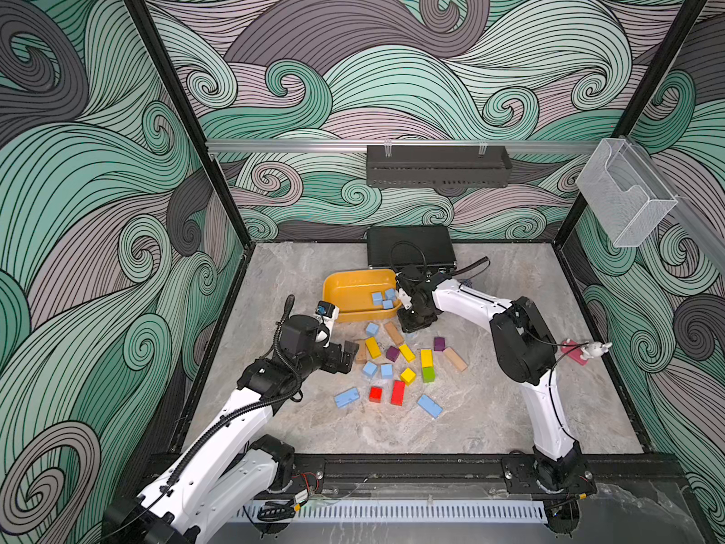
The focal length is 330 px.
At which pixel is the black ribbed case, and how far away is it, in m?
(412, 250), 0.949 m
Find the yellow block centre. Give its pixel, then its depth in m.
(405, 349), 0.950 m
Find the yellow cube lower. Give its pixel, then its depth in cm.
(408, 376), 88.4 cm
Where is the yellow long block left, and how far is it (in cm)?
(374, 349), 95.2 cm
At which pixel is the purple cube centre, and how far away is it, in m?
(392, 354), 0.929 m
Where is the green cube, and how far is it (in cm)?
(428, 374), 90.3 cm
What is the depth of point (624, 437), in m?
0.804
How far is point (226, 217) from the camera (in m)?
1.145
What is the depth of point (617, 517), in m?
0.699
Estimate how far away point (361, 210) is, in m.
1.180
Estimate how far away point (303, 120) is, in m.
0.934
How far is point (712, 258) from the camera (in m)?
0.657
